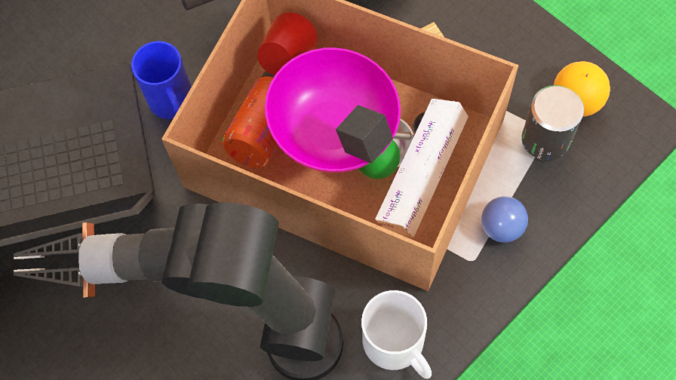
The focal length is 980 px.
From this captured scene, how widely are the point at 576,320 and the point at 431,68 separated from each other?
1101mm

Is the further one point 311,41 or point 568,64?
point 568,64

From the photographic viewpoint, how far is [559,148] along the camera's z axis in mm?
1445

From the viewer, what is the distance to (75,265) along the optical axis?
1451 mm

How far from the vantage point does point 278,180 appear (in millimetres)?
1486

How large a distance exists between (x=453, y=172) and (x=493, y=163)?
62 mm

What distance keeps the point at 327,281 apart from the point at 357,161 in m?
0.18

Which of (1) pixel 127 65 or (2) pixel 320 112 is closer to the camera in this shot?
(2) pixel 320 112

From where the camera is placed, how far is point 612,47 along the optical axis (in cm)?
262.7

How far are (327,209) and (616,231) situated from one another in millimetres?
1340

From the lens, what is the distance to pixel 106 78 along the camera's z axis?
5.104 feet

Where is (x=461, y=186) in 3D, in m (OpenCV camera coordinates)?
(0.162, -0.004, 1.292)

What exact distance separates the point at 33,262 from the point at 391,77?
0.61 m

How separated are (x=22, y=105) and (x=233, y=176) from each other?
422 mm

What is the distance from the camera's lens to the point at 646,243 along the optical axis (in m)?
2.41

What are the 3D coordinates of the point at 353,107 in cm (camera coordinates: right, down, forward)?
(2.3, -12.1, 143.6)

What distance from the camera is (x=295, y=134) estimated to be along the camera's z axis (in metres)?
1.41

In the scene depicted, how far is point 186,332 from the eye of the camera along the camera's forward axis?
140.6cm

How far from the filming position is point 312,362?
1348 millimetres

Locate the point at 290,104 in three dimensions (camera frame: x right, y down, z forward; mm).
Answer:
(-69, -124, 1420)

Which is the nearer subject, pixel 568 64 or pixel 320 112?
pixel 320 112
